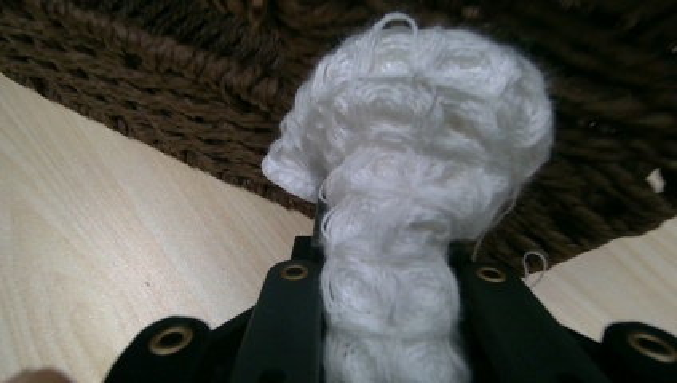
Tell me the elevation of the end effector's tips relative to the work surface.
I'd estimate 37 millimetres.
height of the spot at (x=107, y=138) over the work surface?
Its height is 0 millimetres.
